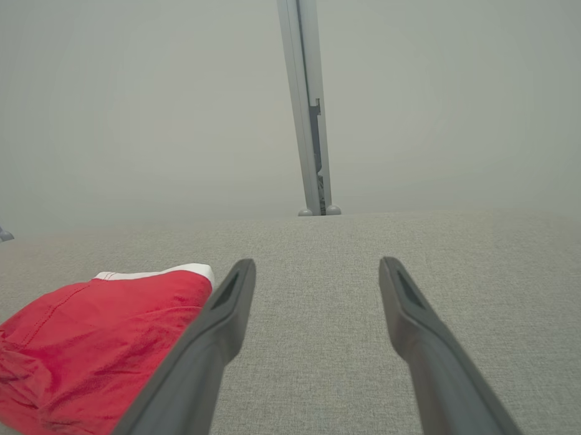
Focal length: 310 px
Q1. The point at (444, 402) vs the point at (232, 176), which is nearer the lens?
A1. point at (444, 402)

Q2. The point at (550, 358) vs the point at (132, 175), which is nearer the lens?
A2. point at (550, 358)

Q3. The point at (497, 373) vs the point at (365, 264), which is nearer the lens?
A3. point at (497, 373)

Q4. Range to the point at (508, 135)? [centimetres] Leave out the unit.
A4. 65.0

Q5. How far off is the point at (497, 373) from the point at (444, 402)? [centimetres] Leave out the unit.
A5. 21.6

